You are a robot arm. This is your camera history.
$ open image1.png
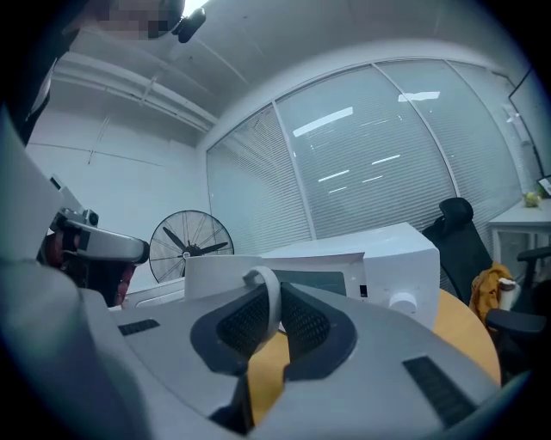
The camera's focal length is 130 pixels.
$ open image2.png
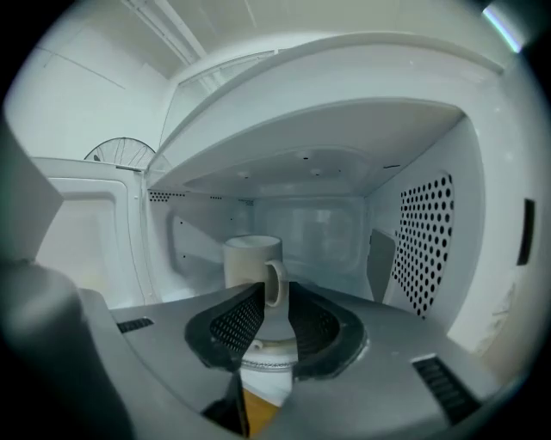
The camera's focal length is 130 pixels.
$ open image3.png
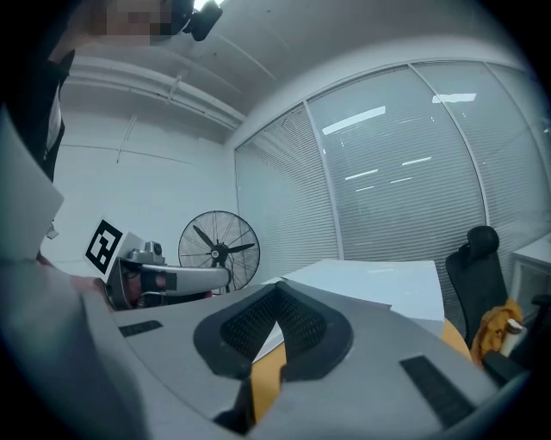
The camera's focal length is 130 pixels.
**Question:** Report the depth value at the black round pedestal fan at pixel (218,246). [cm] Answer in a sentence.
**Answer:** It's 110.7 cm away.

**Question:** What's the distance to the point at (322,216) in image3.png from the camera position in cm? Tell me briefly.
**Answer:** Depth: 94.6 cm.

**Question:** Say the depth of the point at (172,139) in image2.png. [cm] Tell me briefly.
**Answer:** Around 8.6 cm.

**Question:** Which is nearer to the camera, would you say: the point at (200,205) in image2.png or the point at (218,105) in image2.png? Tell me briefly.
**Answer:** Going with the point at (218,105) in image2.png.

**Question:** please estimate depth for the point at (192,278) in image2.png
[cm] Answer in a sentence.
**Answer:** It's 21.6 cm away.

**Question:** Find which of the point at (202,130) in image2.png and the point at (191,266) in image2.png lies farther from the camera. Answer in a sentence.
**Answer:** That's the point at (191,266) in image2.png.

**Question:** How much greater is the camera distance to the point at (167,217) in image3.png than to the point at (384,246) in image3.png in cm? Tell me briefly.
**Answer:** 45.4 cm behind.

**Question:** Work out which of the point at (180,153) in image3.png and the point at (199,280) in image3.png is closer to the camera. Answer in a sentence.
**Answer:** The nearer one is the point at (199,280) in image3.png.

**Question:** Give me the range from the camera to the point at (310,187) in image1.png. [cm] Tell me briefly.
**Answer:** Maybe 91.0 cm.

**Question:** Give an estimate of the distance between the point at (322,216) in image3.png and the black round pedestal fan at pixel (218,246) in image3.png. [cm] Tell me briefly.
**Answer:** Straight line: 91.7 cm.

